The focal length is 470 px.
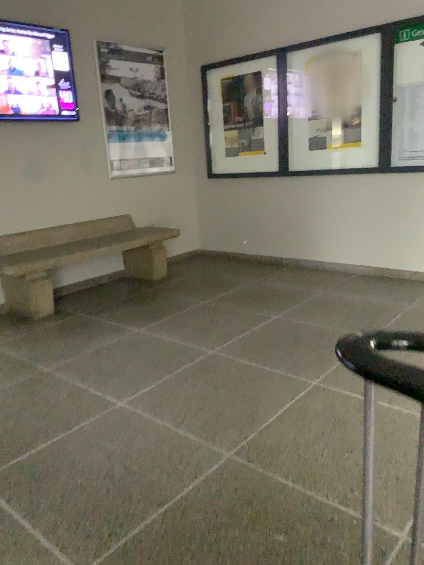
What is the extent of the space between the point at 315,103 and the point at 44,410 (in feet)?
11.0

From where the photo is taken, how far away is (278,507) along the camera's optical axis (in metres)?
1.56

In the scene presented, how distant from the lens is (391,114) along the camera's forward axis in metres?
3.74

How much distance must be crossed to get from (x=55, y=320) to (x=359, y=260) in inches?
104

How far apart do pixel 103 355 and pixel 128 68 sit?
2957 mm

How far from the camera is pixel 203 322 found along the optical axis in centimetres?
334

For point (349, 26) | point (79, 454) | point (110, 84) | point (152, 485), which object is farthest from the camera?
point (110, 84)

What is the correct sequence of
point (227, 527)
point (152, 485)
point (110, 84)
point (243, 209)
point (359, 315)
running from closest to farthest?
point (227, 527), point (152, 485), point (359, 315), point (110, 84), point (243, 209)

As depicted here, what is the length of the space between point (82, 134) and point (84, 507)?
134 inches

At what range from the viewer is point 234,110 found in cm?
473

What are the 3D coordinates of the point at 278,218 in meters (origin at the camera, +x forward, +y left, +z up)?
(4.68, -0.67, 0.58)

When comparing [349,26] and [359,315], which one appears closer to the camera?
[359,315]

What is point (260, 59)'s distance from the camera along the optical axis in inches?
173

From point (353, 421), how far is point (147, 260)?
9.14 feet

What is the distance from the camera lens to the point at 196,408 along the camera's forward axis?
221cm

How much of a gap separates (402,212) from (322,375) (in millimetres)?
2047

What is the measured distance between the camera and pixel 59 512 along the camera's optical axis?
1.60 metres

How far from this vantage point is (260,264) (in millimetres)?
4773

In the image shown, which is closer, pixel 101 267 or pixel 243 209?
pixel 101 267

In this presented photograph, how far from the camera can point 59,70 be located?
393cm

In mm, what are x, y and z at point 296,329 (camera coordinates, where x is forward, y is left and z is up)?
(3088, -558, -346)

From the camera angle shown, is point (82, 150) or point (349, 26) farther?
point (82, 150)

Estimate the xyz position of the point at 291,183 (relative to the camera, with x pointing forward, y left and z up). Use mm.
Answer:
(4484, -768, 889)
